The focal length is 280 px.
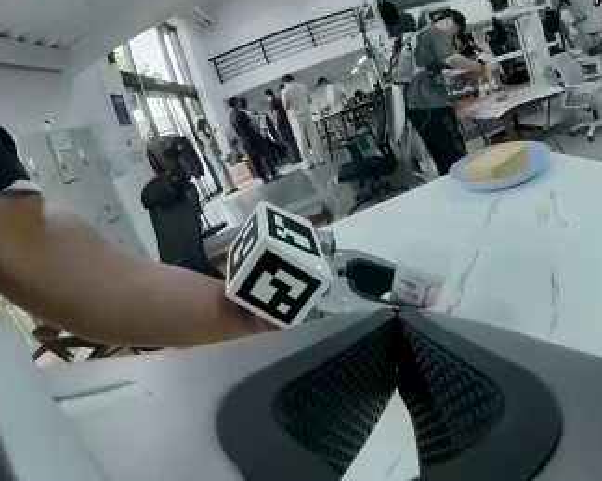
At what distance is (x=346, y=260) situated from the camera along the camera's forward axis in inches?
12.57

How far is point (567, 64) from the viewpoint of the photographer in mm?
1514

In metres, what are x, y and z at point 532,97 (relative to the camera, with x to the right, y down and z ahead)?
(1.608, -0.987, 1.351)

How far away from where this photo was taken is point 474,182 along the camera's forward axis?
1.665 ft

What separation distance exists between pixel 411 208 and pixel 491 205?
7.81 inches

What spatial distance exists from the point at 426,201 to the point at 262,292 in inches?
19.84

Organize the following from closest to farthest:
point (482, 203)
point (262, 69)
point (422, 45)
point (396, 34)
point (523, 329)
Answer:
point (523, 329) → point (482, 203) → point (422, 45) → point (396, 34) → point (262, 69)

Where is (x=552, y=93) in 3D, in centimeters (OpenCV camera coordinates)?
(177.8, -102.0, 127.9)

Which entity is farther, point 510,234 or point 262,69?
point 262,69

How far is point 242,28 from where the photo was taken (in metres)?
4.641

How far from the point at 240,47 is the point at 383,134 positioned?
162.14 inches

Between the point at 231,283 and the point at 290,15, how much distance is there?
5.922 metres

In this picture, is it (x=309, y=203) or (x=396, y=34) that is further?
(x=309, y=203)

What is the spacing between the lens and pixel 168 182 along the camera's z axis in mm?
1623

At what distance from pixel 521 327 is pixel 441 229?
0.892 feet

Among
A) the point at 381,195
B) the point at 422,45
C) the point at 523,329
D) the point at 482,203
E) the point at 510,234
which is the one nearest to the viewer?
the point at 523,329

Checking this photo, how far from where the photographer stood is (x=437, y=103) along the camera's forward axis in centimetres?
146.8

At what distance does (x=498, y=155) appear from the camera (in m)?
0.499

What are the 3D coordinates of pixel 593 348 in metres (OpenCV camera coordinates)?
(0.249, 0.122, 0.167)

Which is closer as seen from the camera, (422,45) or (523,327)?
(523,327)

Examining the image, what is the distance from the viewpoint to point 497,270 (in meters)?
0.323

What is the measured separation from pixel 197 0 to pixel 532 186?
331.9 cm

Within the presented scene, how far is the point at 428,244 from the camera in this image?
18.24 inches
